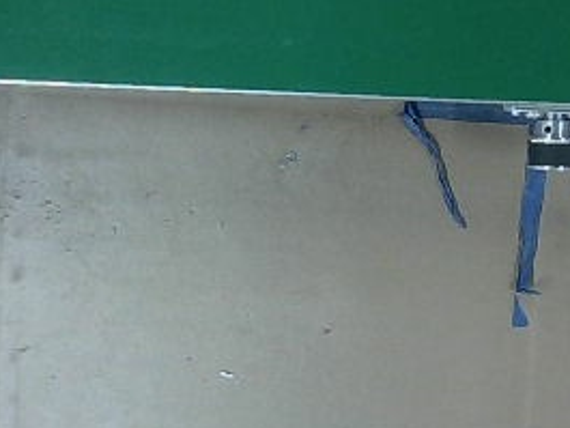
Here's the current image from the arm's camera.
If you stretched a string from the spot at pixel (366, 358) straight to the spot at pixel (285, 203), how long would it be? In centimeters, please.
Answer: roughly 8.4 centimeters
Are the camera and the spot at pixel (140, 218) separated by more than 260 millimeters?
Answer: Yes
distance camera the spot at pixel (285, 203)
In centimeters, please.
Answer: The depth is 48.2 centimeters.
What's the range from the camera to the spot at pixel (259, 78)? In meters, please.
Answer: Roughly 0.407 meters.
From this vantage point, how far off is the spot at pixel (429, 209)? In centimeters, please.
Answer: That's 47.2 centimeters.
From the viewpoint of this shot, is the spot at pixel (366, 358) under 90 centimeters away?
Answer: Yes
